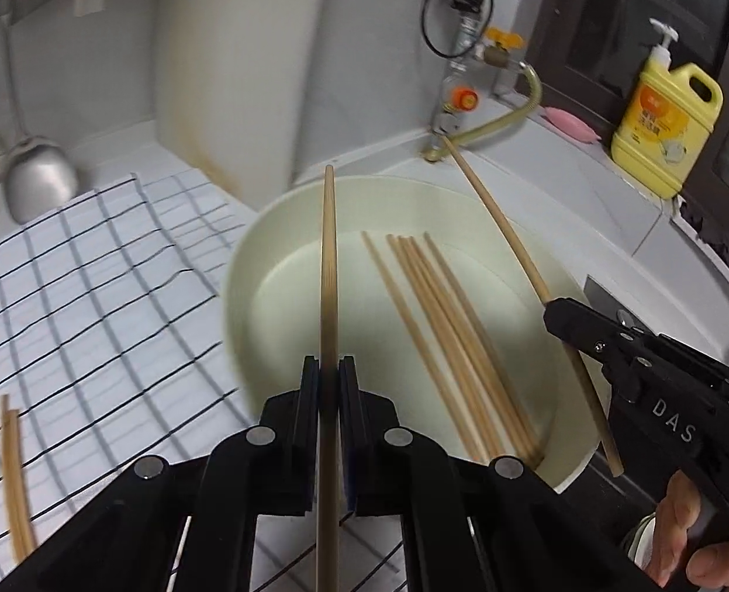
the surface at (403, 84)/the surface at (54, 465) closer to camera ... the surface at (54, 465)
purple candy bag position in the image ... not found
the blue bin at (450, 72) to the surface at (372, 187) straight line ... not in the image
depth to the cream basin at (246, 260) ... 24 cm
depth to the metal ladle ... 25 cm
